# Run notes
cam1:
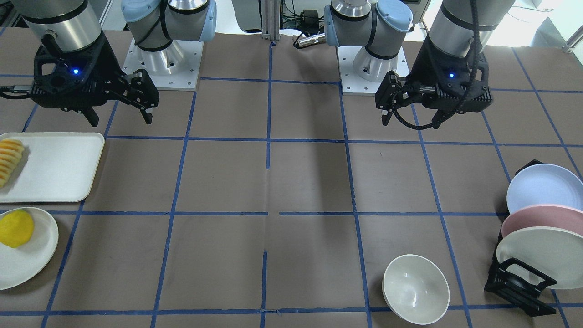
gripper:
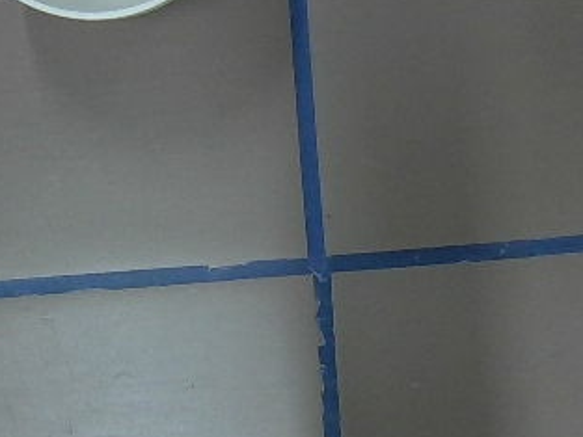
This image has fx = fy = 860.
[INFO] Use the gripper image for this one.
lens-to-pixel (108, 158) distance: 48.7 cm
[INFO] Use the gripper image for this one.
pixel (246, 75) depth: 48.8 cm
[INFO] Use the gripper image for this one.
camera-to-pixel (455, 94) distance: 49.0 cm
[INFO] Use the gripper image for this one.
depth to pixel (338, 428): 49.3 cm
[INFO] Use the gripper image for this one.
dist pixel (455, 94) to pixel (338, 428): 20.1 cm
